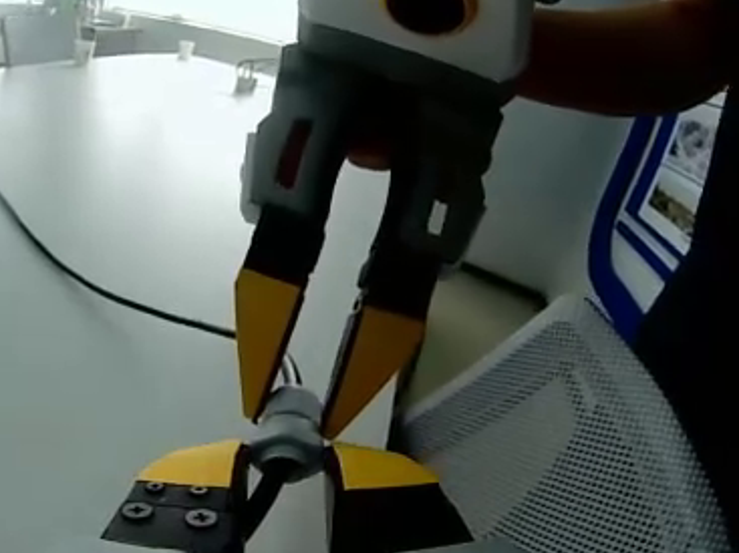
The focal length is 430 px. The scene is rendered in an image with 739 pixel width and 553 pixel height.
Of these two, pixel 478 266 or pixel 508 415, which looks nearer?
pixel 508 415

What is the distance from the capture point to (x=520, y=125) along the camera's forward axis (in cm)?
212.7

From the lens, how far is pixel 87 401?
0.726 ft

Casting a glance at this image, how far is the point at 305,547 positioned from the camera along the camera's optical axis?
0.682 feet

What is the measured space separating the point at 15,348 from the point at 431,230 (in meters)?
0.284

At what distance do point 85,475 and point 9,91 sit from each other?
3.102 feet

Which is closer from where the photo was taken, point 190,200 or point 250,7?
point 190,200

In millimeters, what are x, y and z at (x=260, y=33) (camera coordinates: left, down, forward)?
(612, -1501, 2249)

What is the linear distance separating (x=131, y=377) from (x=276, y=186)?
20.3 centimetres

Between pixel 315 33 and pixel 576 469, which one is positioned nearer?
pixel 315 33

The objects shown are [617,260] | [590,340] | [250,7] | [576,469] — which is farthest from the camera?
[250,7]

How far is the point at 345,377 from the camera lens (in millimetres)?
137

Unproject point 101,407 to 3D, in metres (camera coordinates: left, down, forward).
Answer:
(0.166, 0.088, 0.223)

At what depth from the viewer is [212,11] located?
219.8cm

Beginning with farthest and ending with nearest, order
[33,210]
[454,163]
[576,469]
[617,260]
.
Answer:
[617,260]
[33,210]
[576,469]
[454,163]

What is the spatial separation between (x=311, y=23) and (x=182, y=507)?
0.140m

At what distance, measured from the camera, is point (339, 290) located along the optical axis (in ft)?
1.479

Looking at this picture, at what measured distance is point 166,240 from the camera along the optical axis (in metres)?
0.404

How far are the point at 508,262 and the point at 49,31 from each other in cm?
257.2

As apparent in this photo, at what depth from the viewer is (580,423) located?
21.8cm

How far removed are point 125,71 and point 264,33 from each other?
1.465 m

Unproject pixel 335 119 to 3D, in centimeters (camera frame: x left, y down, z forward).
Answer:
(1.1, -5.5, 14.1)

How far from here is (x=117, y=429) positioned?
0.217 meters
